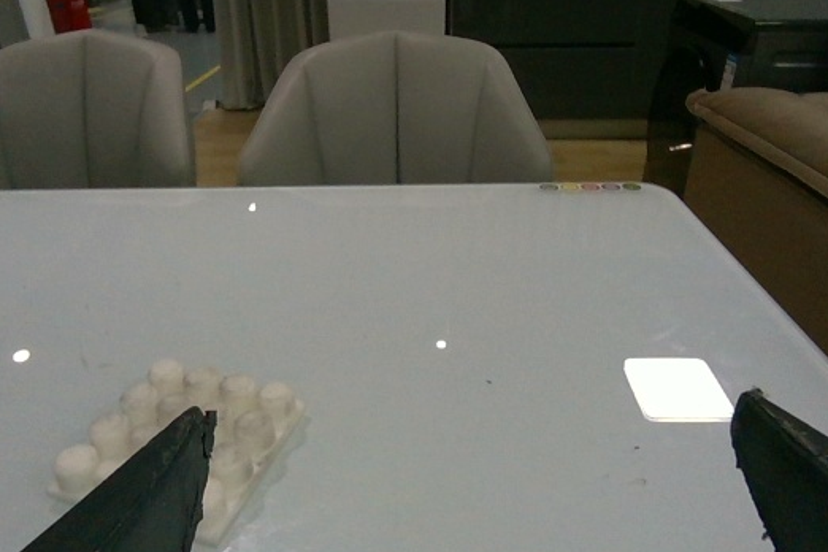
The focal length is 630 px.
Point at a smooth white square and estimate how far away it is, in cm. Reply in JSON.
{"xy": [673, 387], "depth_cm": 51.0}
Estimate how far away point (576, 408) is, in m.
0.491
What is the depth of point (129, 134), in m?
1.030
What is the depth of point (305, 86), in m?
0.988
